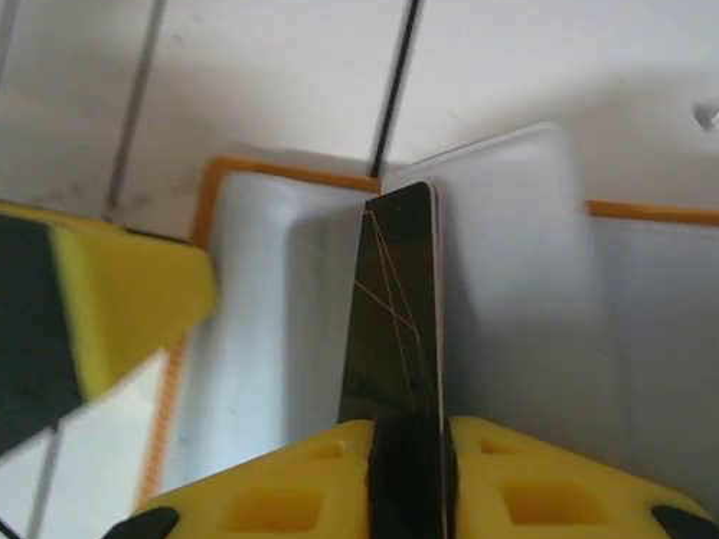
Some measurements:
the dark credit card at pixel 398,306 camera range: 11 centimeters
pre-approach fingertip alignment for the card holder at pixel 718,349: 5 centimeters to the right, then 1 centimeter up
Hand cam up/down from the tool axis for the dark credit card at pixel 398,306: Up
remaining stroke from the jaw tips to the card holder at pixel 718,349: 1 centimeter
